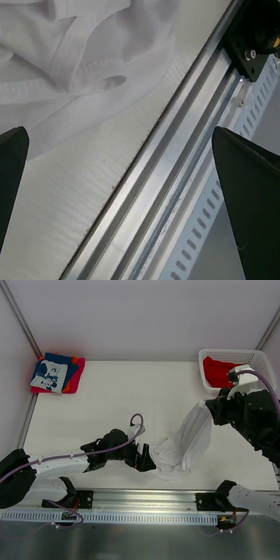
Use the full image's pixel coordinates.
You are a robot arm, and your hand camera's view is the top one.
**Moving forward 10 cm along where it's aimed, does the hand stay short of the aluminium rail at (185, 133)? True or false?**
False.

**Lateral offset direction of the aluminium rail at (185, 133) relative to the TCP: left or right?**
right

